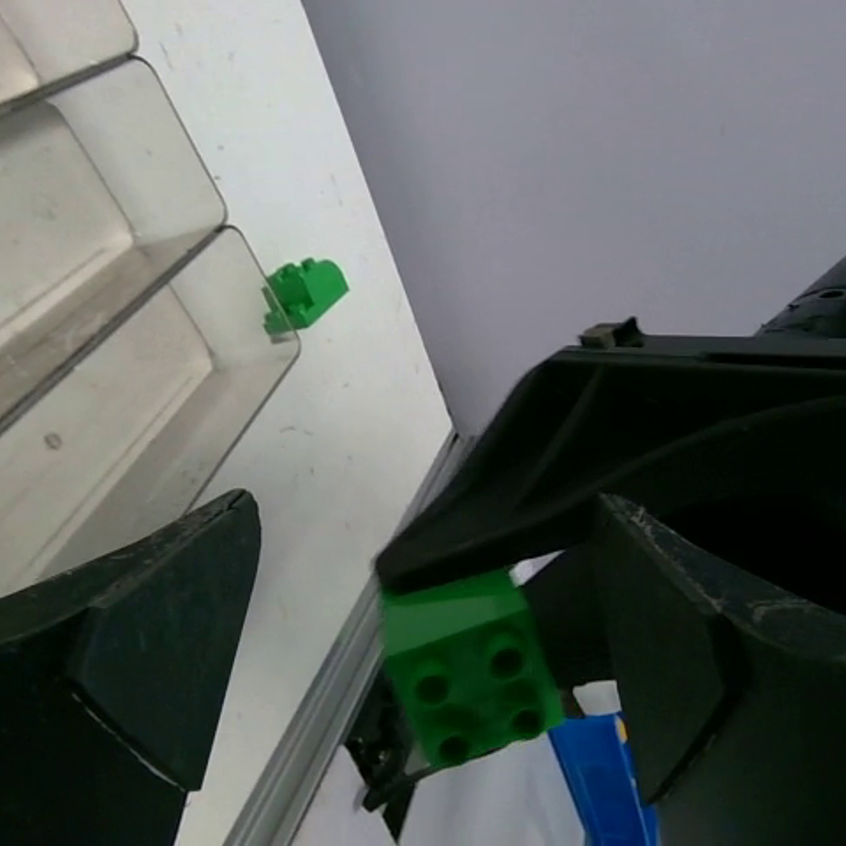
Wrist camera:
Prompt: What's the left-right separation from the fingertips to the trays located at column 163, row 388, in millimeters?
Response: About 147 mm left.

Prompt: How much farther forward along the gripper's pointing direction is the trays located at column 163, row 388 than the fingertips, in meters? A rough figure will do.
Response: Approximately 0.17 m.

